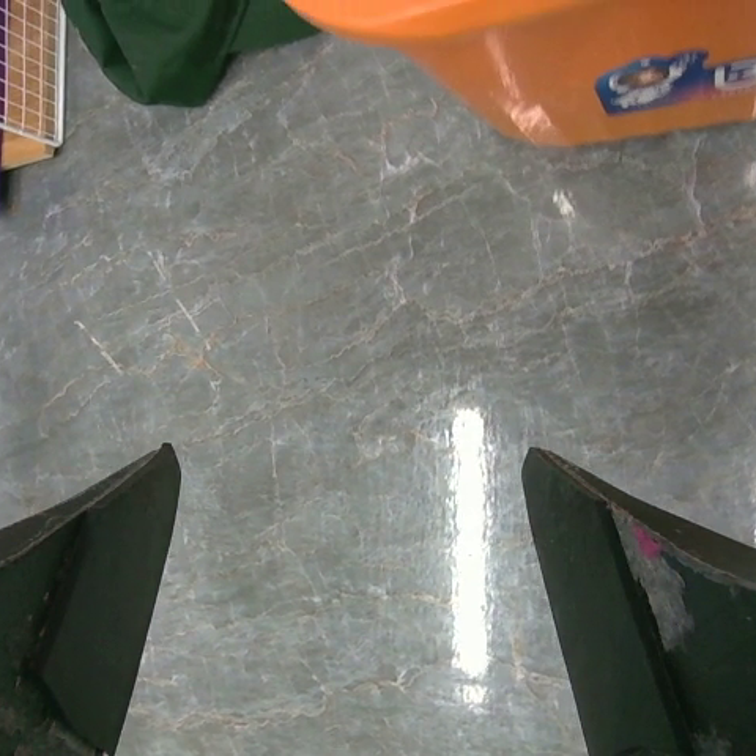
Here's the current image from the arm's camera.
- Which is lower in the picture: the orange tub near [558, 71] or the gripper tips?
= the gripper tips
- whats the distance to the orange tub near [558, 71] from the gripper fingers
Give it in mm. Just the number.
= 139
